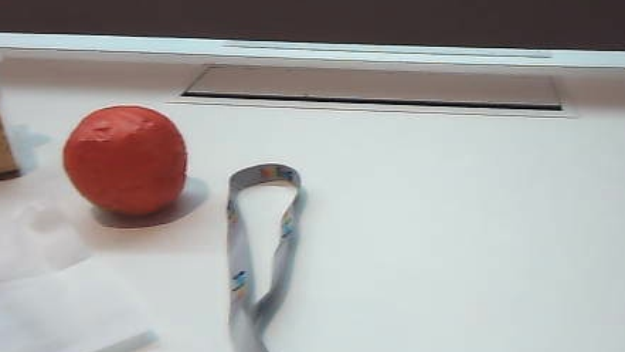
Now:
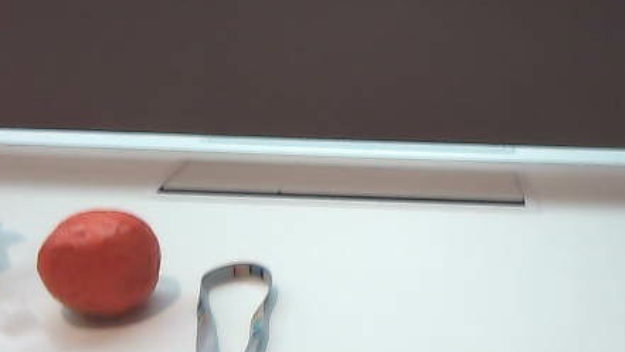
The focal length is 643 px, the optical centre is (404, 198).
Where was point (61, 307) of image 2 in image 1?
[90, 205]
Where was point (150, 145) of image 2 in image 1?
[173, 49]
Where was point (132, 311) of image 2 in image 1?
[162, 210]
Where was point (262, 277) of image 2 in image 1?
[291, 179]
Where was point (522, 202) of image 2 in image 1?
[558, 107]
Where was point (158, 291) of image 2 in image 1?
[187, 191]
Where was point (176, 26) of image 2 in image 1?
out of view
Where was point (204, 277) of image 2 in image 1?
[233, 178]
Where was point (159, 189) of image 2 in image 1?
[183, 93]
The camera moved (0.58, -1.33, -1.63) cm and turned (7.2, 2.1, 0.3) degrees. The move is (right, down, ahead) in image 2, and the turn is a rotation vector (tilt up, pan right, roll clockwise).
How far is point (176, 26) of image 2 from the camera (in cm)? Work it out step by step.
In image 1: out of view, so can't triangulate
Depth by eye ≈ 69.6 cm
